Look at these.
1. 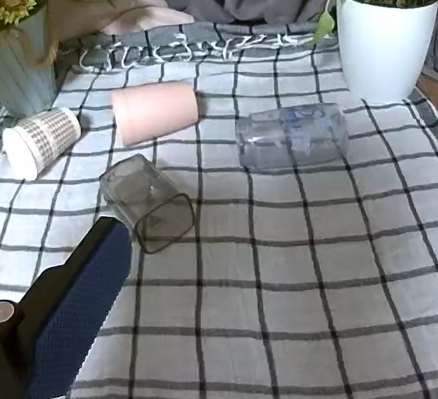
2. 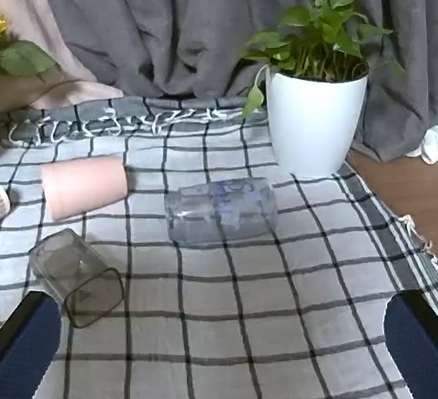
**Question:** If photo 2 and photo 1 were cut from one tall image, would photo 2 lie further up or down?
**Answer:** up

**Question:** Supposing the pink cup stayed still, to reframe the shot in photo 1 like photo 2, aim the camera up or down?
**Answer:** up

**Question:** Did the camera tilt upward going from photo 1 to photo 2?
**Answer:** yes

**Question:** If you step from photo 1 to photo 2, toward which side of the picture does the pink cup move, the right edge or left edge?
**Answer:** left edge

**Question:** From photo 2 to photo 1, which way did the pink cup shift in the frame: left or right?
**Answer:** right

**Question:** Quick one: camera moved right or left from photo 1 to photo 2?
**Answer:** right

